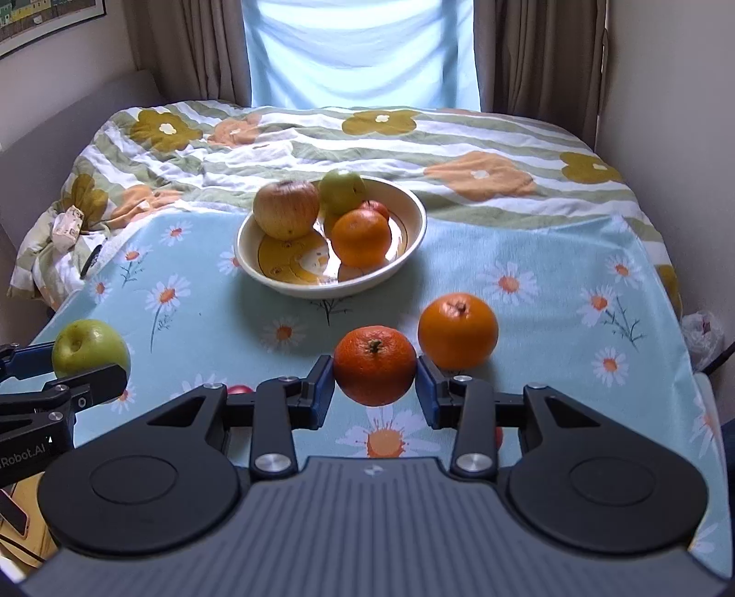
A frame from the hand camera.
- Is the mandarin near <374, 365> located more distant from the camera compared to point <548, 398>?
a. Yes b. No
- a
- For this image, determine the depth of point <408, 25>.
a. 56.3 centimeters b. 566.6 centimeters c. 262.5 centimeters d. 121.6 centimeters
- d
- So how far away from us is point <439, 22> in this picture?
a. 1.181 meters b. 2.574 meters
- a
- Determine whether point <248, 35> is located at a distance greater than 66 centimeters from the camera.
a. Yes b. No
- a
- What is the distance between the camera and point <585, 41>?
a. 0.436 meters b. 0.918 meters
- b
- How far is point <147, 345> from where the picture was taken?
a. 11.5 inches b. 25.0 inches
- a
